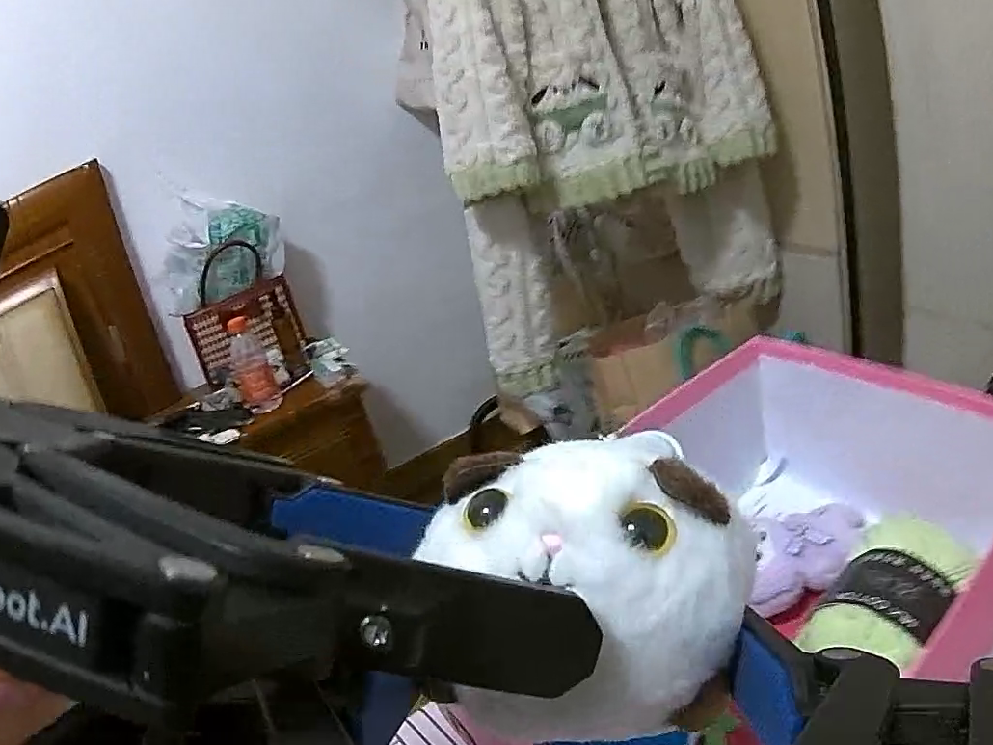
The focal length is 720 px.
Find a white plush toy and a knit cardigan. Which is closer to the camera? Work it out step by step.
White plush toy: pixel (608, 520), depth ≈ 12.8 cm
Knit cardigan: pixel (587, 33), depth ≈ 93.0 cm
Comparison: 12.8 < 93.0
Closer: white plush toy
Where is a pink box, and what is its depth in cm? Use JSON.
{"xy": [871, 438], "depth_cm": 41.8}
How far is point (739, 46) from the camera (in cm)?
101.7
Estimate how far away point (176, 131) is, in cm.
118.3
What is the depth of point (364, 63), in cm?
133.5
